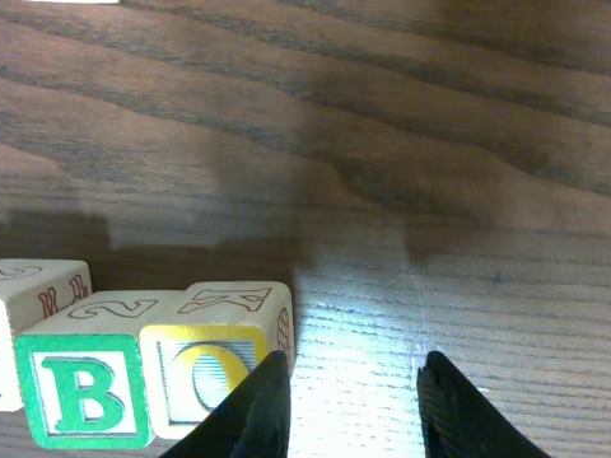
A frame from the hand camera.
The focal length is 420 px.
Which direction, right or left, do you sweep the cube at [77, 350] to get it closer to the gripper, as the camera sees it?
Right.

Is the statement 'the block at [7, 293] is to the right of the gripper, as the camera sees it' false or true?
False.

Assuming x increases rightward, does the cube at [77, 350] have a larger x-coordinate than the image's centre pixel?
No.

